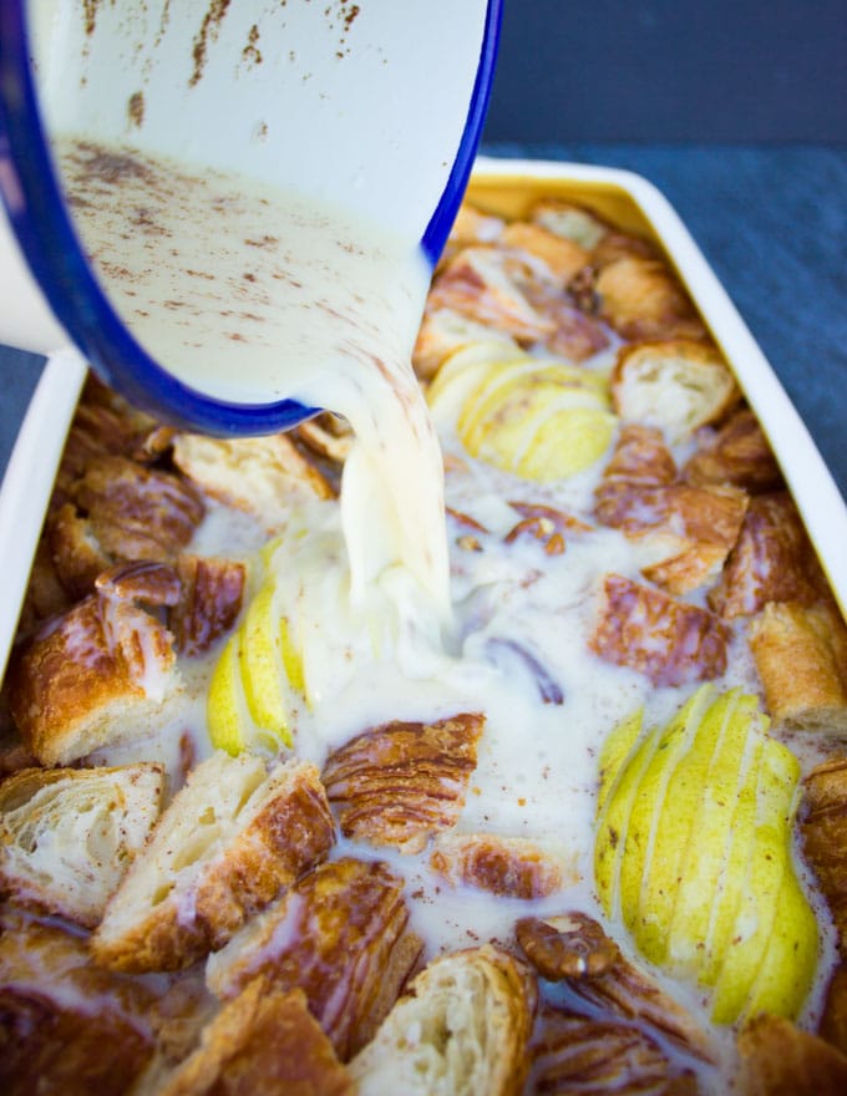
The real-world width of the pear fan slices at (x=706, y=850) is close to 46 millimetres.
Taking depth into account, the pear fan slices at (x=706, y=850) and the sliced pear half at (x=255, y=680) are 117 millimetres apart.
